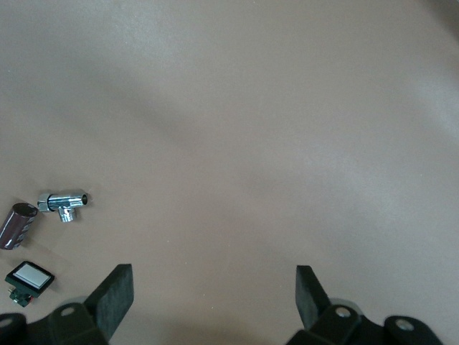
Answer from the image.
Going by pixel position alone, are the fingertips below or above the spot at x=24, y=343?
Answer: above
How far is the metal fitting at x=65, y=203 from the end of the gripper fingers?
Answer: about 29.2 centimeters
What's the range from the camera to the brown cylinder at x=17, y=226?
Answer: about 36.9 centimeters
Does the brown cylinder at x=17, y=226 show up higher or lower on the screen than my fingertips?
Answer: higher
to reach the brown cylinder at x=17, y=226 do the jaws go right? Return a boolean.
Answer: false
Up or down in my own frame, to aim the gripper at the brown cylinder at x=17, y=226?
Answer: down
